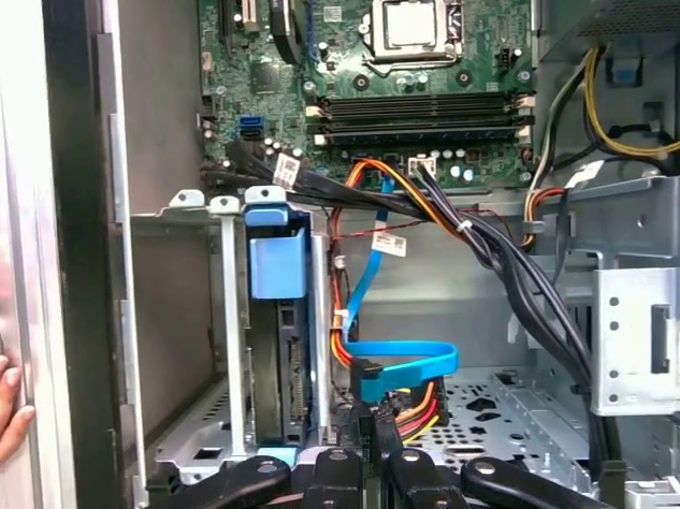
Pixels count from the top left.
From the lens, the point at [38, 212] is about 34.7 cm away.
The distance between the camera and the point at [482, 419] comes out to 26.5 cm.
Looking through the camera, the disk @ [278, 350] is about 19.0 cm away.
